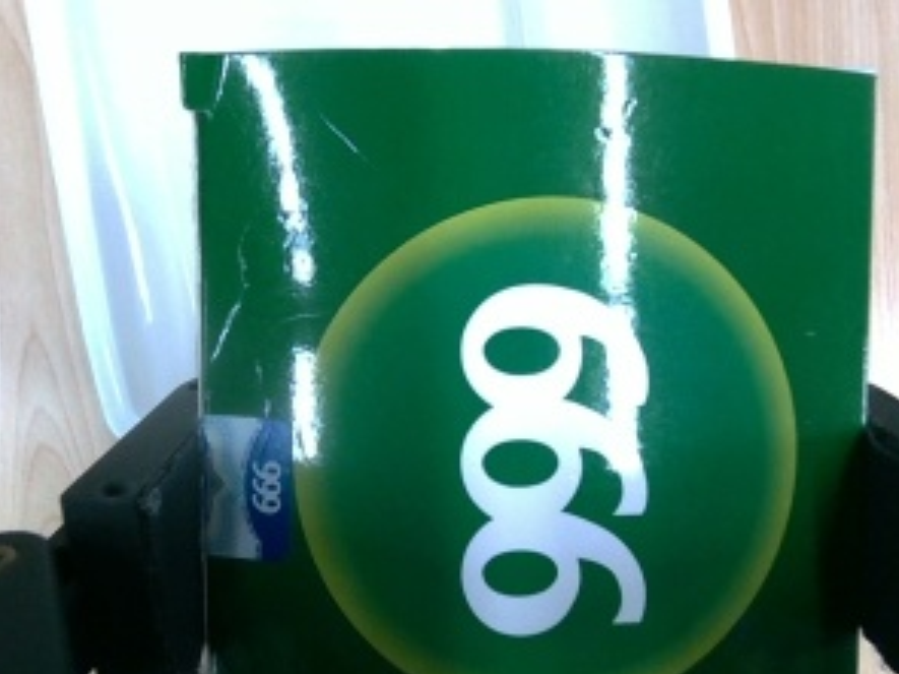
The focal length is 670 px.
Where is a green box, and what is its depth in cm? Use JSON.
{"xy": [534, 239], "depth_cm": 7.2}
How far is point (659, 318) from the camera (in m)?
0.07
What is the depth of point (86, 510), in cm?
6.4
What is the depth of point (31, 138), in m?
0.27
